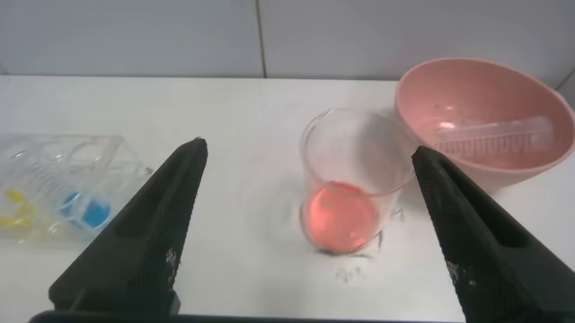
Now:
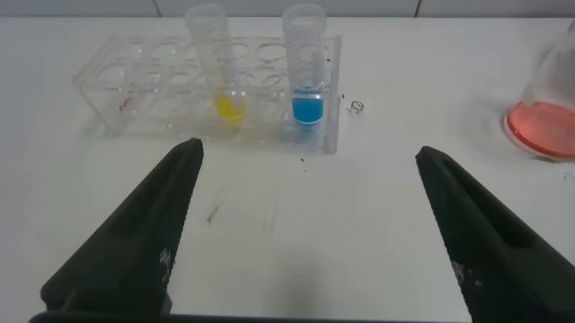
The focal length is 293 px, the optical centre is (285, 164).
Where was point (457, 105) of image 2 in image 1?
[267, 187]
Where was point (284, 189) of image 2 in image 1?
hidden
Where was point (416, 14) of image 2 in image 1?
[265, 75]
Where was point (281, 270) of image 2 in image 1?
out of view
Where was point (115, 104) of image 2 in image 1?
out of view
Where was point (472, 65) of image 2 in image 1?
[297, 137]
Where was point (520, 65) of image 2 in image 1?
[342, 136]
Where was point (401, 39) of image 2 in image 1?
[240, 105]
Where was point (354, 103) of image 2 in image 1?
hidden
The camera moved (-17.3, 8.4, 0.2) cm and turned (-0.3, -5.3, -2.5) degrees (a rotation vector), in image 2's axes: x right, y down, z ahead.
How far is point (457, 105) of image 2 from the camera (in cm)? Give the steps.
In image 1: (267, 187)
Lens distortion: small
With the camera's turn undone = (267, 187) rotated by (0.3, 5.3, 2.5) degrees = (293, 185)
Parallax in x = 293 - 457 = -164 px
Pixels from centre = 293 - 285 = 8 px
Depth = (focal length * move right - pixels from centre * move ahead) / parallax = (293 * (-17.3) - 8 * 0.2) / (-164) = (-5068.9 - 1.6) / (-164) = -5070.5 / (-164) = 30.9 cm
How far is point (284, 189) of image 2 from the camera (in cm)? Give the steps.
In image 1: hidden, so can't triangulate
Estimated depth ≈ 25.9 cm
